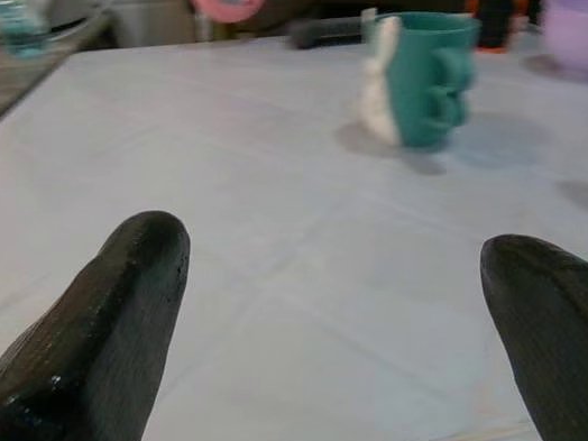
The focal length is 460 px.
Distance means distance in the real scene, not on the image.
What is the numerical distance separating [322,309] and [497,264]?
13.9 centimetres

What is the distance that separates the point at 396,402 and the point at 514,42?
2.093 ft

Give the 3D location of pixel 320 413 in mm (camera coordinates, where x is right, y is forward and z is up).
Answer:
(10, 179, -76)

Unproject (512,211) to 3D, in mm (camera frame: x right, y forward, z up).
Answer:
(141, 289, 6)

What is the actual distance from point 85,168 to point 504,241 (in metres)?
0.345

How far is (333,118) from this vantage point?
42.4 centimetres

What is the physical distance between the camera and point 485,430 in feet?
0.558

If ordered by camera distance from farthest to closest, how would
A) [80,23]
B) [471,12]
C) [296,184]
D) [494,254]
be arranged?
[80,23] > [471,12] > [296,184] > [494,254]

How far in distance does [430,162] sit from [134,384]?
31.1 cm

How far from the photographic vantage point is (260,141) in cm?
38.9

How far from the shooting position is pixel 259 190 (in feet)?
1.059

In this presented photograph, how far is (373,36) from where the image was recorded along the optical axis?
32.8cm

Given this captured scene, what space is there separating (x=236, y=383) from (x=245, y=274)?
2.73 inches

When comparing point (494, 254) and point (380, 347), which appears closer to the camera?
point (494, 254)

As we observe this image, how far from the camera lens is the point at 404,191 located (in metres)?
0.314

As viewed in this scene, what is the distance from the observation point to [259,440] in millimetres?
170

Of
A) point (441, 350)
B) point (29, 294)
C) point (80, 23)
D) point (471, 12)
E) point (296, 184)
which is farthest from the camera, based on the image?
point (80, 23)

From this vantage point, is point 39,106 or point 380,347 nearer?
point 380,347

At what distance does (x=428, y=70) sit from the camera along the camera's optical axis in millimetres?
307

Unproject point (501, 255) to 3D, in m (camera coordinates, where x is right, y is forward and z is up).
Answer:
(0.042, 0.092, -0.007)

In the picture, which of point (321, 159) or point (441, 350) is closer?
point (441, 350)

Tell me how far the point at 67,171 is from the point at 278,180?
0.172 meters

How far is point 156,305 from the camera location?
81mm
